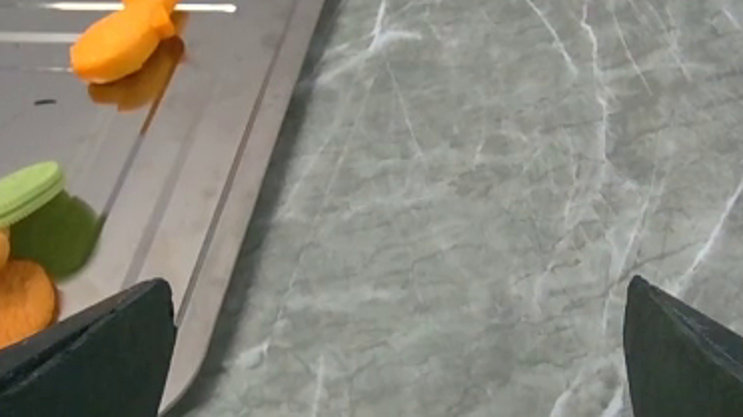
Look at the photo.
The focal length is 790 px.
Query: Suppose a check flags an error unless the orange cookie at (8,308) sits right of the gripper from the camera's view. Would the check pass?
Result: No.
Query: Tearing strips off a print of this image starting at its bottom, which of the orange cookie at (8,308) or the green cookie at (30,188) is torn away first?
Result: The orange cookie.
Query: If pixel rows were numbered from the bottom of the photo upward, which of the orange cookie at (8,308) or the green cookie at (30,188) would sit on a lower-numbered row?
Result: The orange cookie.
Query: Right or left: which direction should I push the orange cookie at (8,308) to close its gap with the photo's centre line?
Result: Right.
